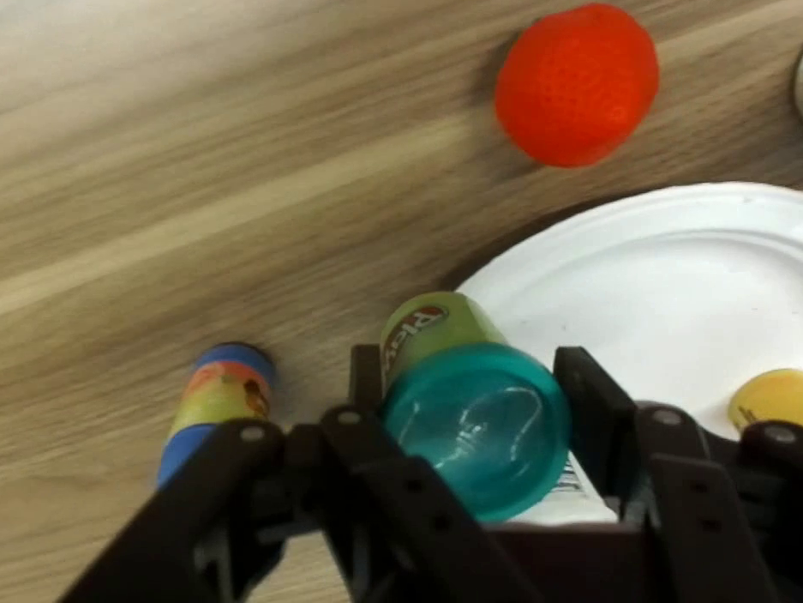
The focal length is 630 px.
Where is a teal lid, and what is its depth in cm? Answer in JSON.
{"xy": [477, 427], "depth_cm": 15.4}
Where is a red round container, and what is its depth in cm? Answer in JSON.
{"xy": [577, 84], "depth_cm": 16.6}
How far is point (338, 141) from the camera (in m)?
0.215
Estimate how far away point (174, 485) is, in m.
0.102
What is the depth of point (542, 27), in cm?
17.8
